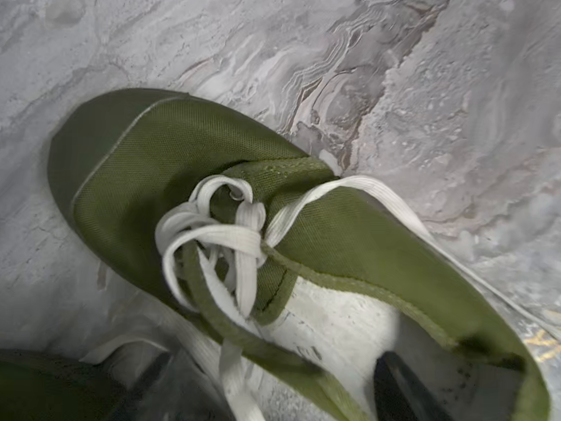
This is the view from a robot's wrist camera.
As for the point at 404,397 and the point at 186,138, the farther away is the point at 186,138.
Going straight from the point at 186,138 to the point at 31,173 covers 4.5 inches.
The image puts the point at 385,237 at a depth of 6.4 inches.
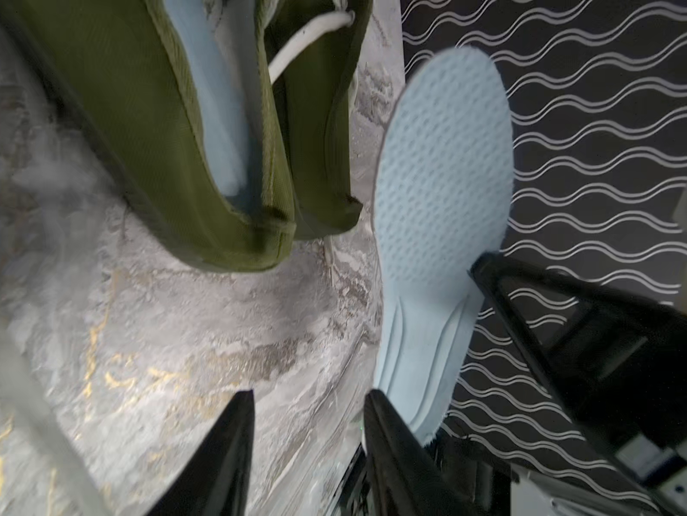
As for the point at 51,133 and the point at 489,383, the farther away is the point at 489,383.
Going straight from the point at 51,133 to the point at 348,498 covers 16.5 inches.
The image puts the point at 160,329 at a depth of 5.9 inches.
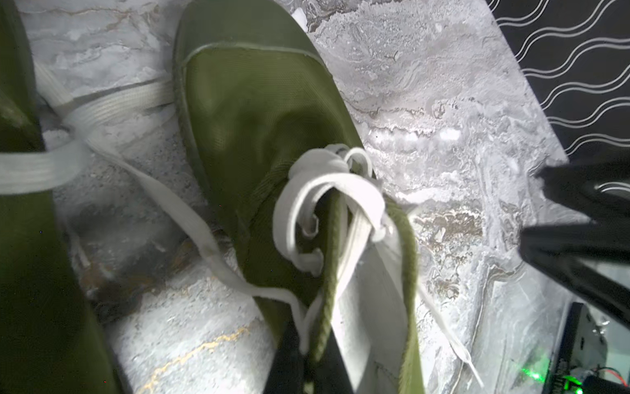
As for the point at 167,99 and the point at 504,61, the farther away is the point at 504,61.
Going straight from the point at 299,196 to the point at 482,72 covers 13.2 inches.
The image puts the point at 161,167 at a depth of 5.7 inches.
